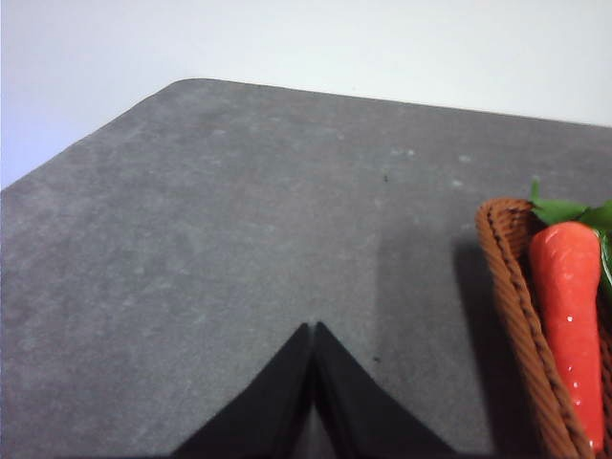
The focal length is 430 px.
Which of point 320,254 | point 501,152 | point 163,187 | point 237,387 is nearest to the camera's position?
point 237,387

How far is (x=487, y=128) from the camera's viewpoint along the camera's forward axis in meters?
0.654

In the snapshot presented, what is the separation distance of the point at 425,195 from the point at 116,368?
33.2 centimetres

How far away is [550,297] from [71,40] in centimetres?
82.1

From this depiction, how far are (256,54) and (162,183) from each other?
1.202ft

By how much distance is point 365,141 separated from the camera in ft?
1.888

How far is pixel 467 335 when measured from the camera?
0.980 feet

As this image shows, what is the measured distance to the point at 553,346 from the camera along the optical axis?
9.53 inches

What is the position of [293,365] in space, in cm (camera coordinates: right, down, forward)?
(-0.6, 3.1, 9.9)

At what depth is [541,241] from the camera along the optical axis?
28.7 cm

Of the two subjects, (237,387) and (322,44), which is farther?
(322,44)

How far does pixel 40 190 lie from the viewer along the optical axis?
40.8 centimetres

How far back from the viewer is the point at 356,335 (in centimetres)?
29.0

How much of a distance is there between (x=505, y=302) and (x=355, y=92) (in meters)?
0.557

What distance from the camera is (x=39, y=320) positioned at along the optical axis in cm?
27.8

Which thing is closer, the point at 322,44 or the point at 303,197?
the point at 303,197

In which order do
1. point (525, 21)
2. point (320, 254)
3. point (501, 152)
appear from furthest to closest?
point (525, 21)
point (501, 152)
point (320, 254)

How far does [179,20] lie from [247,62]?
0.122m

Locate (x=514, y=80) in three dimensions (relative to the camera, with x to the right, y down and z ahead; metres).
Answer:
(0.307, -0.232, 0.683)

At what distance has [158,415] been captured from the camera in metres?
0.231

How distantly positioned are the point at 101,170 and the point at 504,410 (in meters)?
0.419

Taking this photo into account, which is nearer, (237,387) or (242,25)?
(237,387)

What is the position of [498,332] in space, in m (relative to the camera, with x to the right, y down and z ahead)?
(0.125, 0.072, 0.302)
